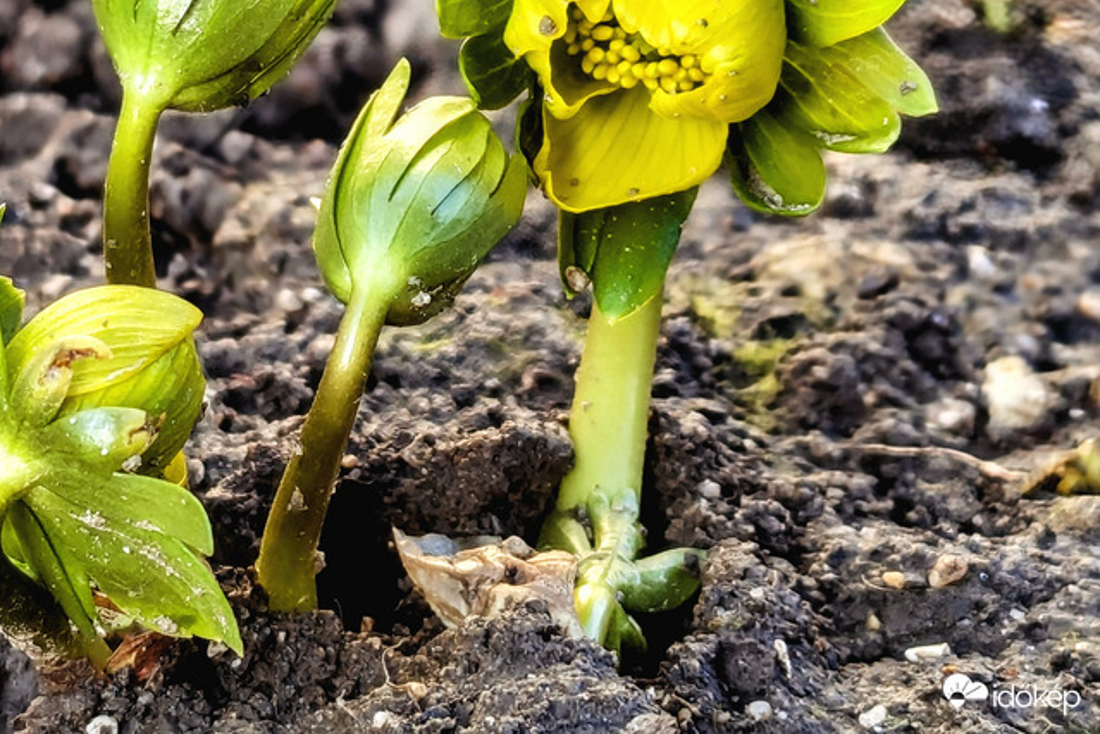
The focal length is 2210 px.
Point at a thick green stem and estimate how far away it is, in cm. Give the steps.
Pixel: (615, 483)
Edge pixels: (618, 652), (663, 262)
Size in pixels = √((663 − 618)² + (652 − 262)²) = 393 px
Actual size ≈ 3.2 cm
Depth = focal length × actual size ÷ size in pixels = 2210 × 3.2 ÷ 393 = 18.0 cm
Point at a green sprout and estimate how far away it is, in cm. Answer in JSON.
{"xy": [651, 123], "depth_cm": 17.0}
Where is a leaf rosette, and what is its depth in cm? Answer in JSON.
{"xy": [64, 441], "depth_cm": 15.2}
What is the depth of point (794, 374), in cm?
21.0
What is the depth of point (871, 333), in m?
0.213
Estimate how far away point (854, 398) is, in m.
0.208
